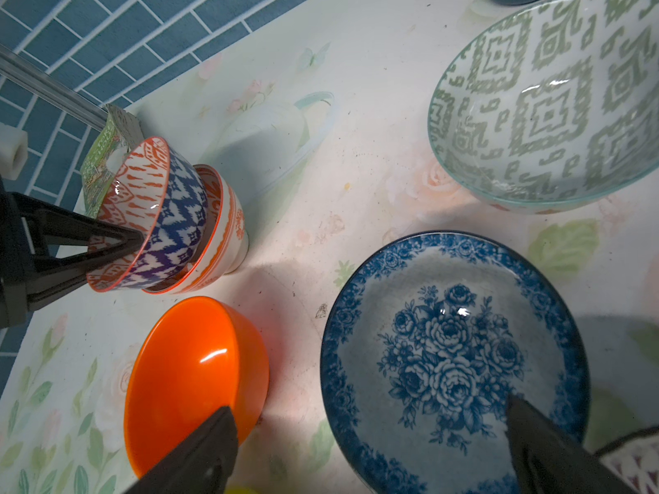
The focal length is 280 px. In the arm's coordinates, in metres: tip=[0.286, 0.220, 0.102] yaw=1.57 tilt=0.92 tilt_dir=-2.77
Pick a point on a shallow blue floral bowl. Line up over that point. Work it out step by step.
Shallow blue floral bowl: at (449, 364)
Spot straight below the gripper: (426, 397)
Error right in the image ≈ 0.014 m
Error up in the image ≈ 0.017 m
Image right, in the arm's axes = (cos(yaw), sin(yaw)) = (cos(1.57), sin(1.57)) = (0.001, 1.000)
Image up, in the arm's axes = (-sin(yaw), cos(yaw)) = (-1.000, 0.001)
Move = error right * image right + error up * image up = 0.014 * (0.001, 1.000) + 0.017 * (-1.000, 0.001) = (-0.017, 0.014) m
Goal = tip + move = (0.286, 0.220) + (-0.017, 0.014) = (0.269, 0.234) m
Distance to move = sqrt((-0.017)^2 + 0.014^2) = 0.022 m
Already lined up (within 0.02 m)? 0.022 >= 0.02, so no
